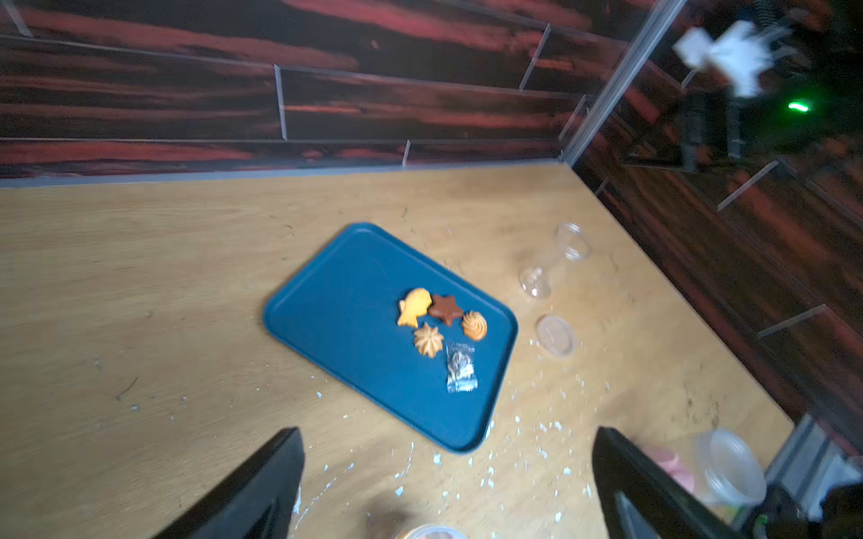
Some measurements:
Q1. Tell me how wide the tray is.
(A) 0.219m
(B) 0.385m
A1. A

Q2. How long would the tray be if I held it up to a ruler?
(A) 0.074m
(B) 0.643m
(C) 0.152m
(D) 0.313m
A2. D

Q3. How far off is the crinkled packet from whoever took this picture?
(A) 0.279m
(B) 0.606m
(C) 0.189m
(D) 0.411m
A3. D

Q4. I'm wondering how far the crinkled packet at pixel column 460, row 352 is from the tray at pixel column 331, row 315.
(A) 0.179m
(B) 0.325m
A4. A

